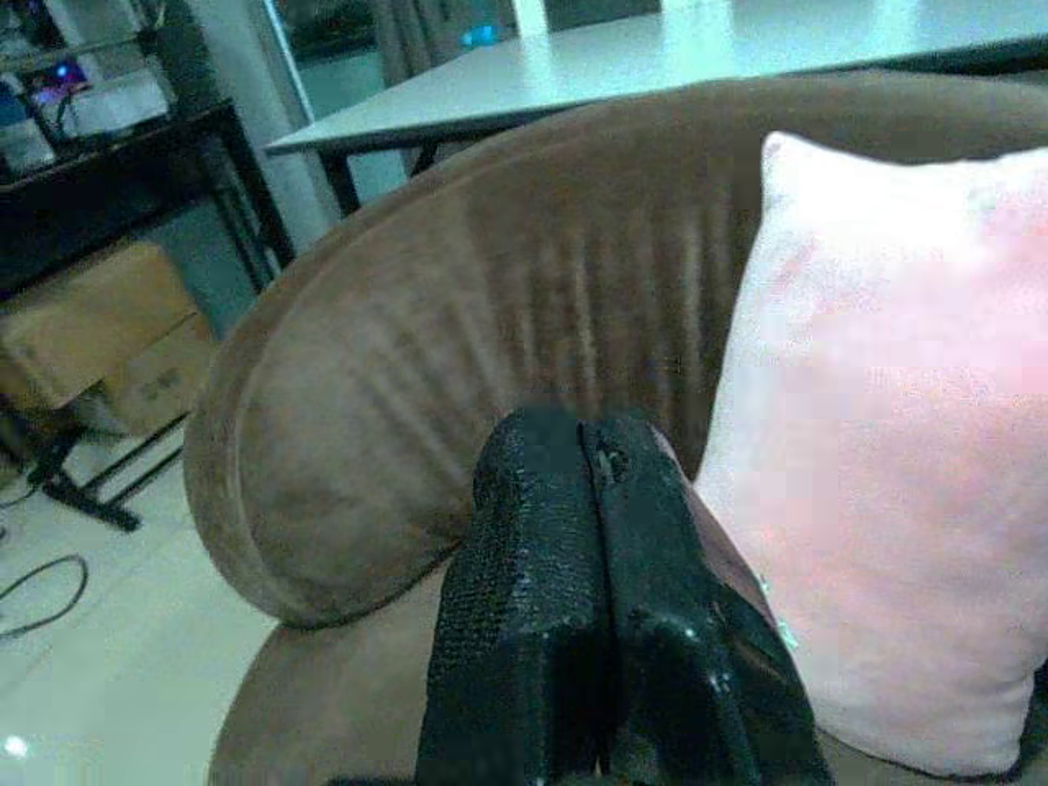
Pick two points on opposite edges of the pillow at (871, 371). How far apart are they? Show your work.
Actual size ≈ 38.6 cm
Opposite edges: (871, 161), (871, 752)
Apparent size = 752 − 161 = 591 px
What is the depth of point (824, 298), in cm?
41.4
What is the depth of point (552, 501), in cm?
6.7
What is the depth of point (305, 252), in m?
0.638
